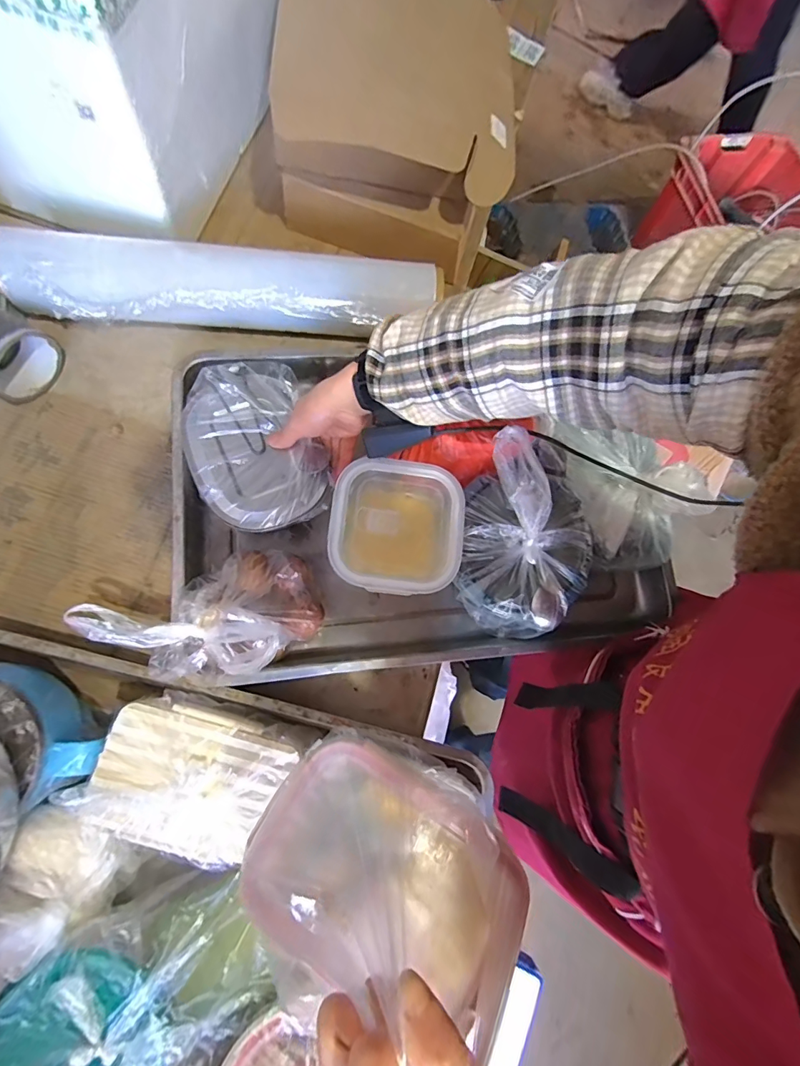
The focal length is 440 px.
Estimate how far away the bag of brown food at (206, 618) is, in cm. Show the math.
Edge pixels: (84, 638), (307, 567)
True span ≈ 23.0 cm
Apparent span = sqrt((307 - 84)^2 + (638 - 567)^2) = 234 px
Distance = focal length * true span / apparent span = 440 * 23.0 / 234 = 43.2 cm
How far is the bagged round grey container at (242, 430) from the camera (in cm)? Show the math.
Edge pixels: (256, 360), (255, 533)
True span ≈ 19.7 cm
Apparent span = sqrt((256 - 255)^2 + (533 - 360)^2) = 173 px
Distance = focal length * true span / apparent span = 440 * 19.7 / 173 = 50.1 cm
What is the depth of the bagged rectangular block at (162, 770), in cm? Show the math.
Edge pixels: (108, 732), (261, 817)
True span ≈ 16.3 cm
Apparent span = sqrt((261 - 108)^2 + (817 - 732)^2) = 175 px
Distance = focal length * true span / apparent span = 440 * 16.3 / 175 = 41.0 cm
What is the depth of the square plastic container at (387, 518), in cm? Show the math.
Edge pixels: (328, 526), (463, 526)
True span ≈ 14.1 cm
Apparent span = 463 - 328 = 135 px
Distance = focal length * true span / apparent span = 440 * 14.1 / 135 = 46.0 cm
